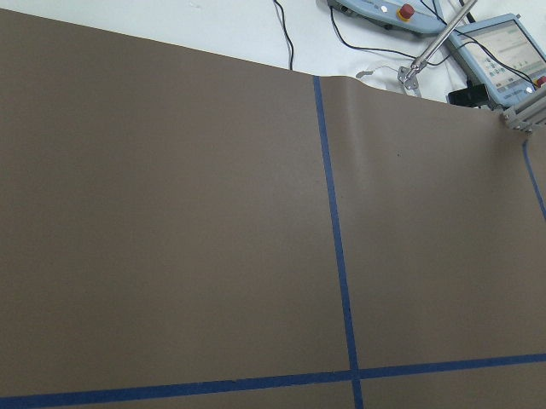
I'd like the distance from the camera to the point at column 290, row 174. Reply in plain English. The depth of the point at column 290, row 174 is 489 mm.
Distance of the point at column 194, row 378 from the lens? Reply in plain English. In this image, the depth of the point at column 194, row 378 is roughly 364 mm.
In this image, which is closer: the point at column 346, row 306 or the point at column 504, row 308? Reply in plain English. Of the point at column 504, row 308 and the point at column 346, row 306, the one nearer the lens is the point at column 346, row 306.
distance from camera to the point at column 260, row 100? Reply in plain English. The estimated depth of the point at column 260, row 100 from the camera is 515 mm.
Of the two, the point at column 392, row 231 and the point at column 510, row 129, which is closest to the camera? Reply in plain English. For the point at column 392, row 231 versus the point at column 510, row 129, closer to the camera is the point at column 392, row 231.
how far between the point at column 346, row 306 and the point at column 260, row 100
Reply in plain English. The segment joining the point at column 346, row 306 and the point at column 260, row 100 has a length of 277 mm.
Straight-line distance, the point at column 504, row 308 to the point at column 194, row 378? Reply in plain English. A straight line from the point at column 504, row 308 to the point at column 194, row 378 would be 421 mm long.
